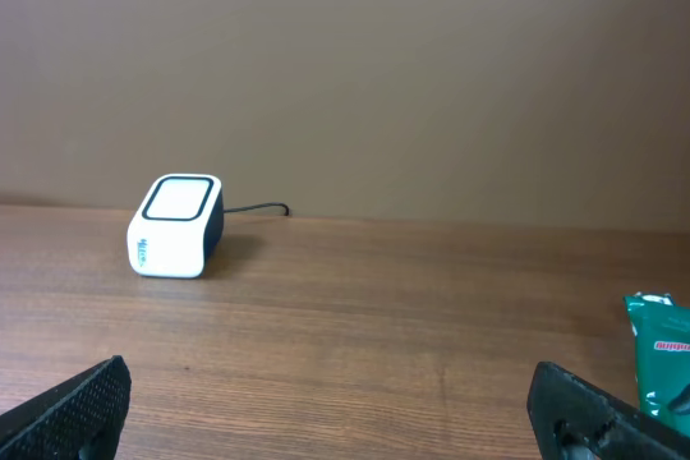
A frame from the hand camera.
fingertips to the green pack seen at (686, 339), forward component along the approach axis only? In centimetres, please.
18.2

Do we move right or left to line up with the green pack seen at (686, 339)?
right

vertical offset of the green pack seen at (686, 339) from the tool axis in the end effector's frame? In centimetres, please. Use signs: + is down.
13.7

